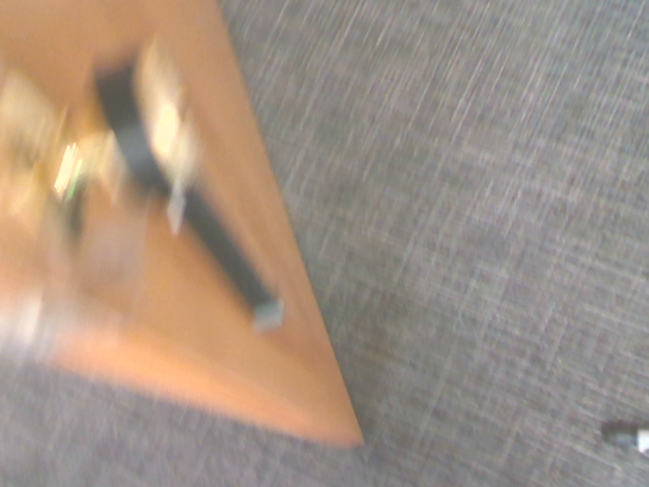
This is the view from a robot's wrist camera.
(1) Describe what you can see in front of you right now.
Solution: A blurry view looks down on the corner of an orange-brown wooden surface, with a long dark strap-like object and some shiny, pale yellowish items on it. Around it is a grey, streaky-textured carpet. A small black and white object is partly in view at the lower right edge.
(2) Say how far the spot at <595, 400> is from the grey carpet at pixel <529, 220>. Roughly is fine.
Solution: about 0.3 meters
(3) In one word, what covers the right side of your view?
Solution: Carpet
